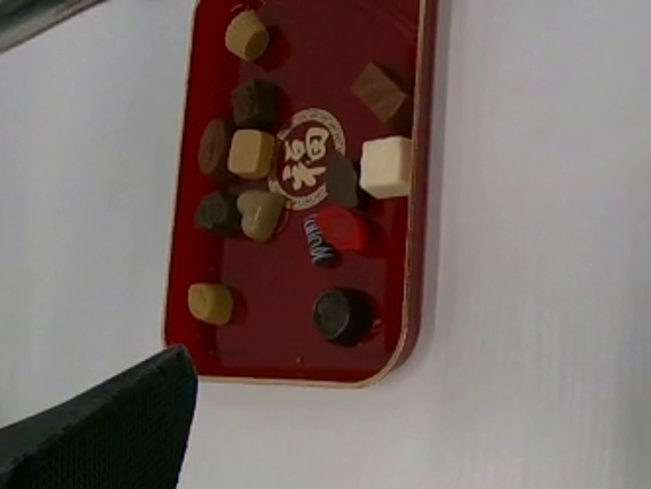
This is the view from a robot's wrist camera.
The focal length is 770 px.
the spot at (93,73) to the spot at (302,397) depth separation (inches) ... 7.1
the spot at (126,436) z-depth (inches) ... 4.8
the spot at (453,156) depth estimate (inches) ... 14.2
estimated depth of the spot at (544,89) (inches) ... 13.2
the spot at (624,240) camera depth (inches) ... 11.7
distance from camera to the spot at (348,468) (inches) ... 14.5
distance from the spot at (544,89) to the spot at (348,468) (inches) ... 7.9
